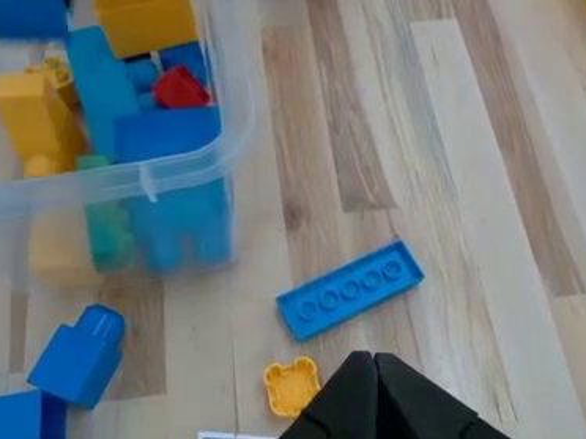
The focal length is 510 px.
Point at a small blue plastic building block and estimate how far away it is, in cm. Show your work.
Position in the image: (383, 272)
Edges: (285, 322), (413, 258)
Apparent size = sqrt((413 - 285)^2 + (322 - 258)^2) = 143 px
Real size: about 9.9 cm
Distance from the camera = focal length * real size / apparent size = 510 * 9.9 / 143 = 35.3 cm
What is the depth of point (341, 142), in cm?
39.9
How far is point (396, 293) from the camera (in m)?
0.345
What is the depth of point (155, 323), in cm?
33.9
